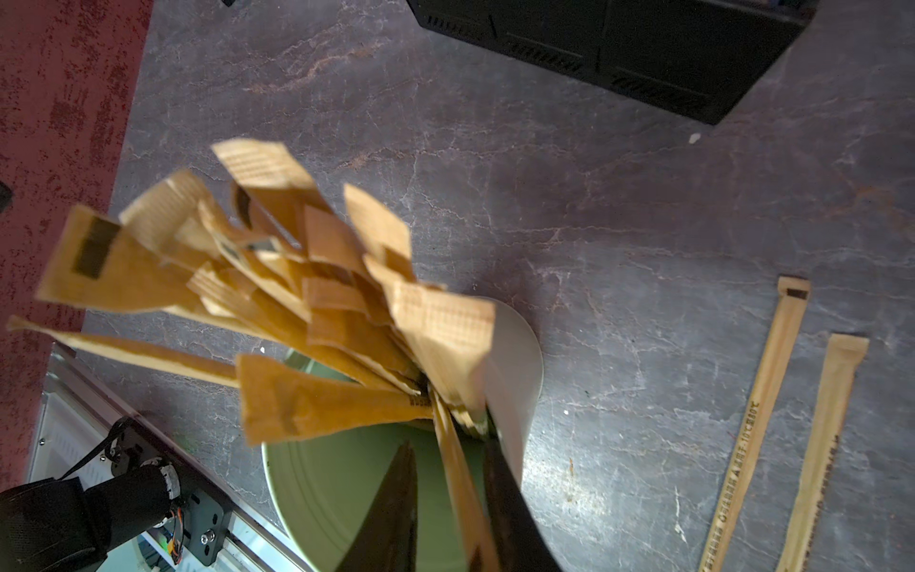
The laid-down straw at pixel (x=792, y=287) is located 0.238 meters from the end effector's fingertips.
